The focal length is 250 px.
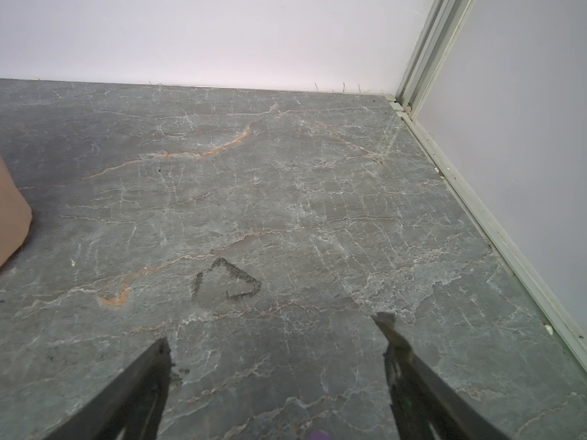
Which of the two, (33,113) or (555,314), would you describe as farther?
(33,113)

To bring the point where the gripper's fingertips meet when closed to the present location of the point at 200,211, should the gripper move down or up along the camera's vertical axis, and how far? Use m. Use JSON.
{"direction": "up", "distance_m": 0.055}

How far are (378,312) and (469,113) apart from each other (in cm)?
27.4

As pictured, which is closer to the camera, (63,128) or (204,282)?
(204,282)

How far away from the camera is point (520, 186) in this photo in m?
0.244

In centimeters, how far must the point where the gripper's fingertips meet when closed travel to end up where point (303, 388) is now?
7.2

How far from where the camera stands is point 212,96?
0.338 metres

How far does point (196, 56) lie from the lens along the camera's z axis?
0.349 metres

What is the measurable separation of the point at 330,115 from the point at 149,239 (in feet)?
0.883

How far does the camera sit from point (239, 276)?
18.5 centimetres

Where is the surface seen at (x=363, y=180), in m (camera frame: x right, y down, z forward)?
(0.074, -0.040, 0.268)

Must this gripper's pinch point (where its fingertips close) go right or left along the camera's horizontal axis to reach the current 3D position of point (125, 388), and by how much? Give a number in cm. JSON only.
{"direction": "left", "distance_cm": 4.2}

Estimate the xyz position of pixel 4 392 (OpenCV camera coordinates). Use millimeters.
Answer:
(-158, 88, 128)

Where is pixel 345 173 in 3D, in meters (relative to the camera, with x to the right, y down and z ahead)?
(0.055, -0.047, 0.271)

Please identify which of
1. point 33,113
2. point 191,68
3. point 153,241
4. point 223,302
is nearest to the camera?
point 223,302

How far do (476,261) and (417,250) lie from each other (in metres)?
0.051

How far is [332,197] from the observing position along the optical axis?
0.809 ft

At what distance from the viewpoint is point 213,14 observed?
12.65 inches

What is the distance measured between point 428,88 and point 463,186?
19.2 centimetres

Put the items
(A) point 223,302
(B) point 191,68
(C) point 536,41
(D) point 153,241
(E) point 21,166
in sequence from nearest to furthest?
(A) point 223,302, (D) point 153,241, (E) point 21,166, (C) point 536,41, (B) point 191,68

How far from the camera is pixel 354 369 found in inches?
6.27

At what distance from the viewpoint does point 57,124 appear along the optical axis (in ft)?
0.868

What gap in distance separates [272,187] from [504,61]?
28.8 cm

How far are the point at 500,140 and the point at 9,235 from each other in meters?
0.438

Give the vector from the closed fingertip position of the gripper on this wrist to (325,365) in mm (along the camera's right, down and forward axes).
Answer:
(27, 37, 63)

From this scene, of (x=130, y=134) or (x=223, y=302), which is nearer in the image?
(x=223, y=302)

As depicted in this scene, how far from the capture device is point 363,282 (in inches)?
7.73
